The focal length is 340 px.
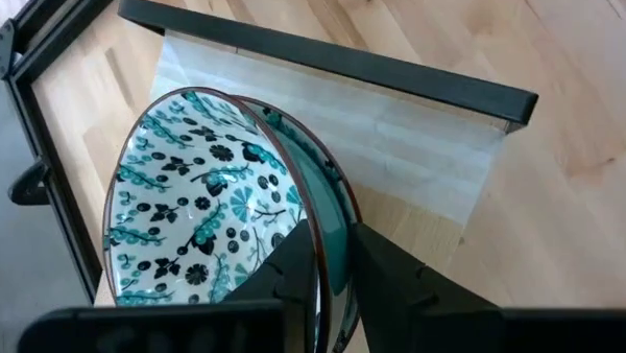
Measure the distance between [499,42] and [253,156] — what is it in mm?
246

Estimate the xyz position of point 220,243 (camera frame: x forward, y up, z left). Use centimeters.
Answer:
(16.0, -3.2, 4.4)

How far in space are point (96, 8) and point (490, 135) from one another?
18.98 inches

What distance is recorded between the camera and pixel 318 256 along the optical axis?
0.288 feet

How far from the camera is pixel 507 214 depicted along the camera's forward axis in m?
0.278

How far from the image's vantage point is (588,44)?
0.258 m

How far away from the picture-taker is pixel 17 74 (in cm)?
45.1

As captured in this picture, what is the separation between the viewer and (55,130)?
0.452m

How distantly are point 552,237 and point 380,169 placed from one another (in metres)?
0.194

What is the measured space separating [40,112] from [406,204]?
0.528 m

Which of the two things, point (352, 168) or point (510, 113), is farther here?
point (352, 168)

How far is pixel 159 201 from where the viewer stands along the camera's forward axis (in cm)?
15.6

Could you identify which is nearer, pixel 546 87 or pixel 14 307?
pixel 546 87

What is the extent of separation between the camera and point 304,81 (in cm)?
17.8

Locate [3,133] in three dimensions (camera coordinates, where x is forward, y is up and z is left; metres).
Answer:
(1.762, 0.232, 1.657)

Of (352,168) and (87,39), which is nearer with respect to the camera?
(352,168)

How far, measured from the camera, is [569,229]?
26.4 centimetres
